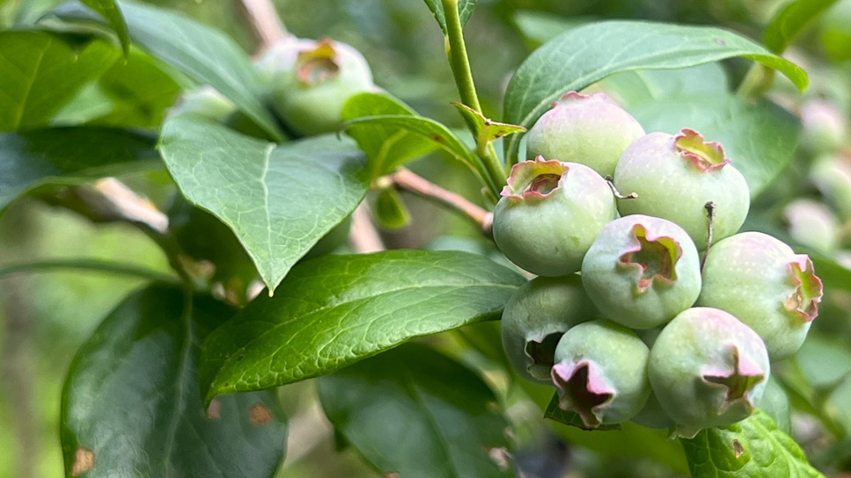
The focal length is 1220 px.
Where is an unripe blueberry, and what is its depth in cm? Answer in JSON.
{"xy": [683, 184], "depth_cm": 11.0}
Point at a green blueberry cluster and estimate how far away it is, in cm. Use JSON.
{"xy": [644, 275], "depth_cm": 10.4}
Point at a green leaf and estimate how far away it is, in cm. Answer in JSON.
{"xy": [350, 314], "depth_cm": 11.6}
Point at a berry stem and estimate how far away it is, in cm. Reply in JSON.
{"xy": [464, 65], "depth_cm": 12.3}
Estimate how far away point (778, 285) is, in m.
0.108
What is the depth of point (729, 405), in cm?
10.4
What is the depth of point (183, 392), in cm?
13.2
